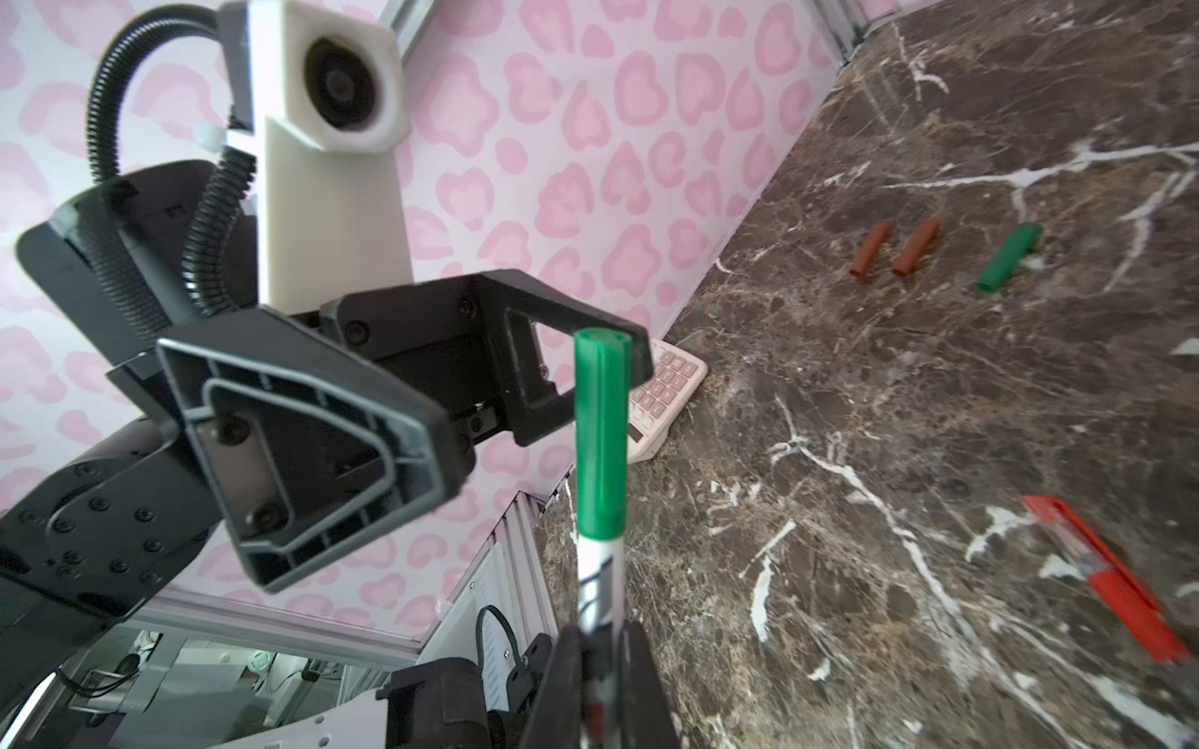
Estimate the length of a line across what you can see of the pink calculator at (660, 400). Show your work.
Real span ≈ 12.9 cm
Edge pixels: (633, 464), (683, 350)
Span in pixels = √((683 - 633)² + (464 - 350)²) = 124 px
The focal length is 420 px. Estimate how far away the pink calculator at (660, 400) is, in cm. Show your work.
Distance = focal length · real span / span in pixels = 420 · 12.9 / 124 = 43.7 cm
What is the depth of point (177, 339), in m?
0.093
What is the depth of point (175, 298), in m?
0.161
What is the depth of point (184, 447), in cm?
17.0
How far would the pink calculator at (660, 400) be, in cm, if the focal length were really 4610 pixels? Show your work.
Distance = focal length · real span / span in pixels = 4610 · 12.9 / 124 = 479.6 cm
